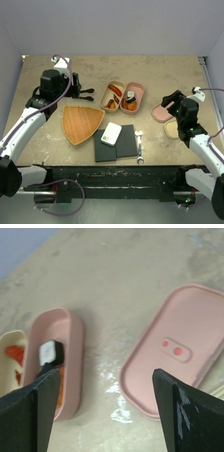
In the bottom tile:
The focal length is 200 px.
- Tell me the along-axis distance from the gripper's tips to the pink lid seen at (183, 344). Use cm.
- approx. 10 cm
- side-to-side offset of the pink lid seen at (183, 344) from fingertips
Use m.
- 0.10 m right
